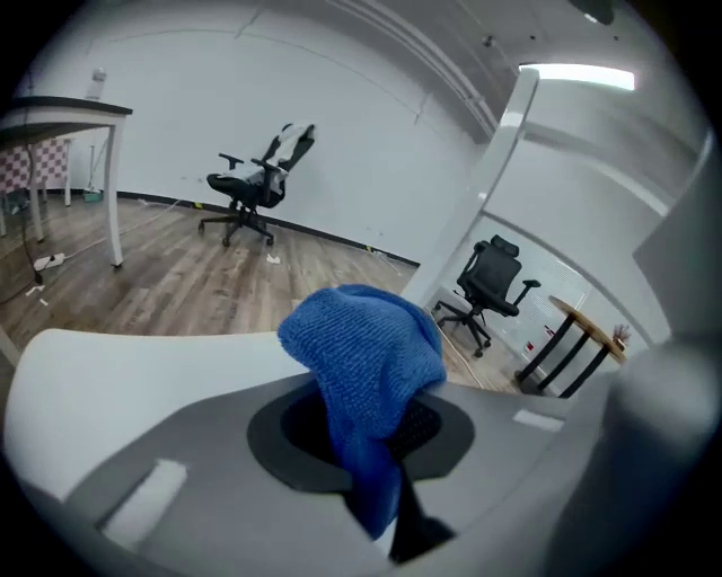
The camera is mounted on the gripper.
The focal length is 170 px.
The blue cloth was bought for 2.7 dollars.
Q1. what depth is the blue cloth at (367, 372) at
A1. Somewhere near 0.065 m.

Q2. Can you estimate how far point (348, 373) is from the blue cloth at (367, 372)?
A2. I get 0.008 m.

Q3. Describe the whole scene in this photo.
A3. A wide-angle wrist camera looks out over a mostly bare room with white walls and a bright ceiling light. A bunched-up blue cloth is held at the gripper in the foreground. Two office chairs stand further back, with a table on the left and a small round-topped one on the right.

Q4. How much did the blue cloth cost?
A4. 2.7 dollars

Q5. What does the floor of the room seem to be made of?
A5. The floor seems to be made of wood or wood-look planks.

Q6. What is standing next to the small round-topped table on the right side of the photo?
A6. A black office chair with a headrest is standing next to it.

